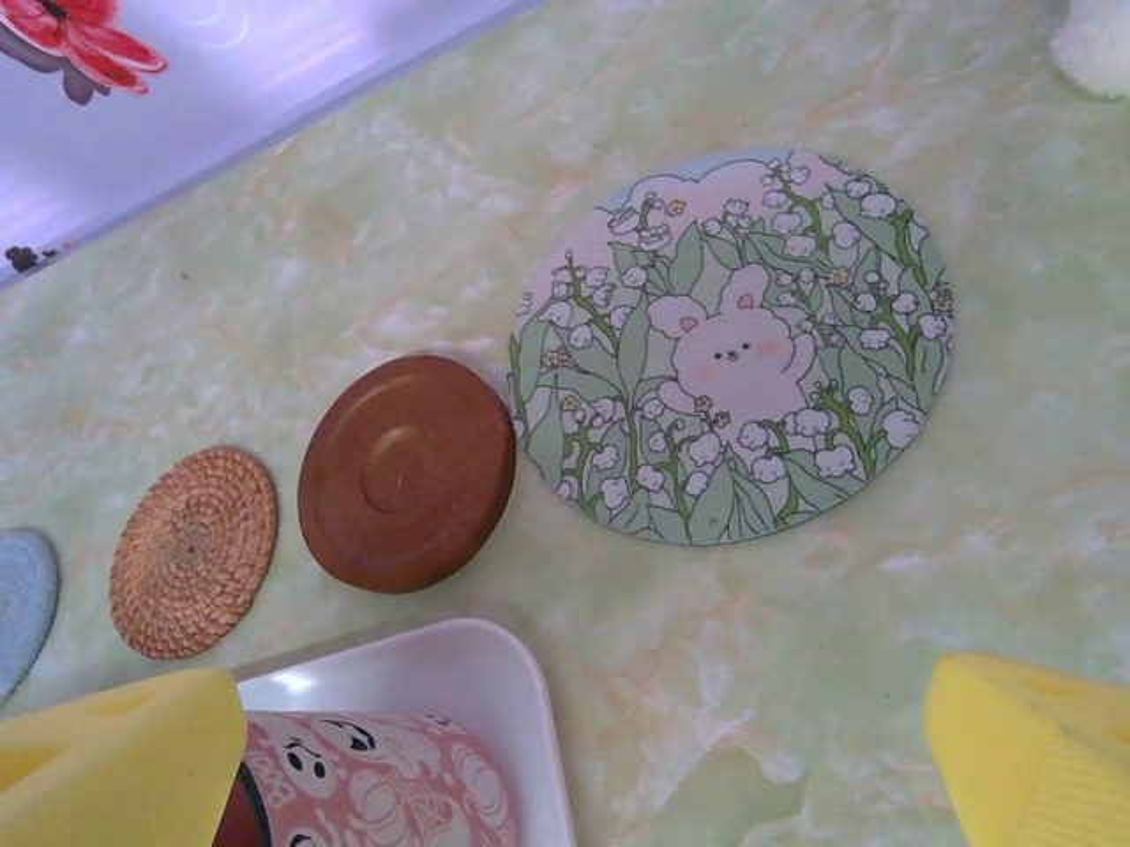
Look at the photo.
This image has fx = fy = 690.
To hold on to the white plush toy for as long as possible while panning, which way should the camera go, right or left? Right.
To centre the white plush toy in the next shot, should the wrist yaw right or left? Right.
